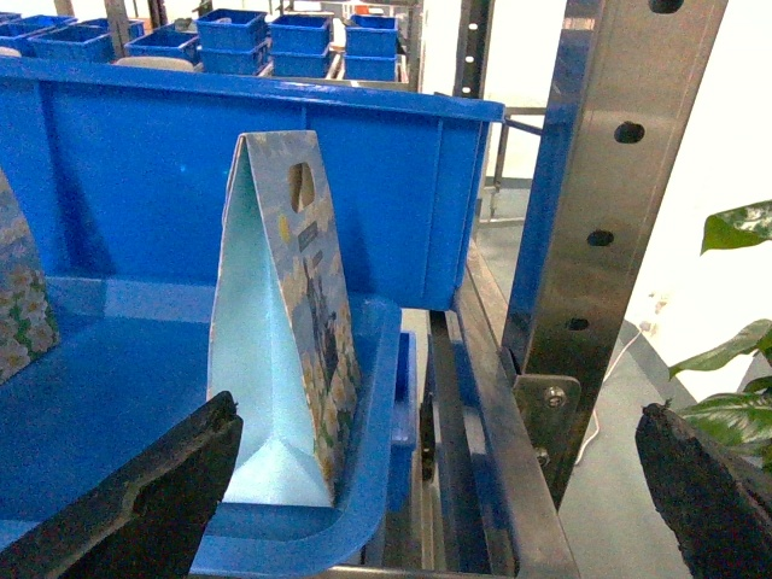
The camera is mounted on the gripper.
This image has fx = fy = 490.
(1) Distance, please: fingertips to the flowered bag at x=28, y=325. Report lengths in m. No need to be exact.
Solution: Approximately 0.33 meters
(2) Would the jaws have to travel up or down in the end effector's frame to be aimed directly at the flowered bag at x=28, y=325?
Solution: Down
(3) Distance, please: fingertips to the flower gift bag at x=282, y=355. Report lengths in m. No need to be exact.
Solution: Approximately 0.11 meters
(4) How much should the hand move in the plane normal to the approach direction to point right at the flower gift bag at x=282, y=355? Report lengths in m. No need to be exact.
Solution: Left by 0.06 meters, then down by 0.05 meters
